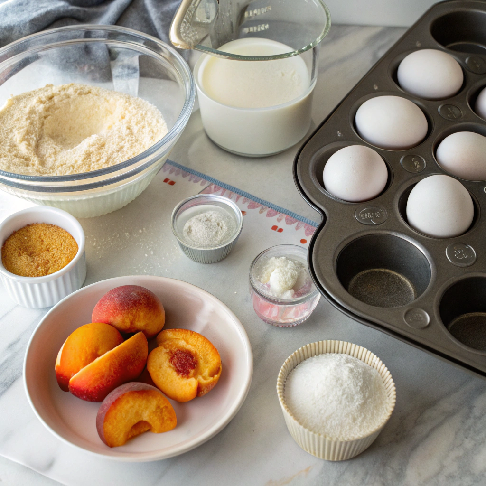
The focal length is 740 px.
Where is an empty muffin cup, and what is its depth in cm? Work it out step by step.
Pixel: (383, 270)
Endpoints: (337, 262), (429, 278)
Size in pixels = √((429 - 337)² + (278 - 262)²) = 93 px
Real size ≈ 7.7 cm
Distance = focal length × real size / size in pixels = 740 × 7.7 / 93 = 61.3 cm
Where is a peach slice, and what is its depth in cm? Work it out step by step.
Pixel: (133, 413)
Endpoints: (96, 424), (170, 403)
Size in pixels = √((170 - 96)² + (424 - 403)²) = 77 px
Real size ≈ 5.3 cm
Distance = focal length × real size / size in pixels = 740 × 5.3 / 77 = 50.9 cm
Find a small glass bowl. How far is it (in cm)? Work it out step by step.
Pixel: (278, 304)
Endpoints: (276, 246), (286, 327)
Size in pixels = √((286 - 276)² + (327 - 246)²) = 82 px
Real size ≈ 6.6 cm
Distance = focal length × real size / size in pixels = 740 × 6.6 / 82 = 59.6 cm
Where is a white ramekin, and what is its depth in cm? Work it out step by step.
Pixel: (321, 440)
Endpoints: (328, 460), (337, 341)
Size in pixels = √((337 - 328)² + (460 - 341)²) = 119 px
Real size ≈ 8.4 cm
Distance = focal length × real size / size in pixels = 740 × 8.4 / 119 = 52.2 cm
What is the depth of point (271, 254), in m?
0.627
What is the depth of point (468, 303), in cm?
58.9
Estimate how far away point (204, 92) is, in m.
0.710
